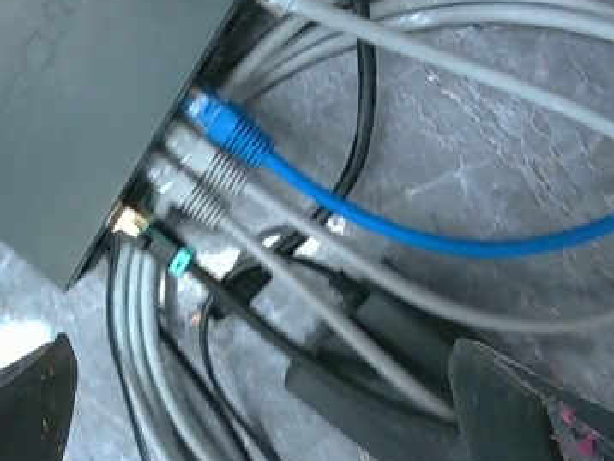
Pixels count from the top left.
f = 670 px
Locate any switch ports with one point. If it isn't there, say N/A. (175,161)
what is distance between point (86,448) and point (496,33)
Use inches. 10.4 inches.
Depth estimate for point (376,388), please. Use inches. 9.9 inches.
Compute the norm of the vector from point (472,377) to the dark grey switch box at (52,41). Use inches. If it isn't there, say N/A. 7.2 inches.
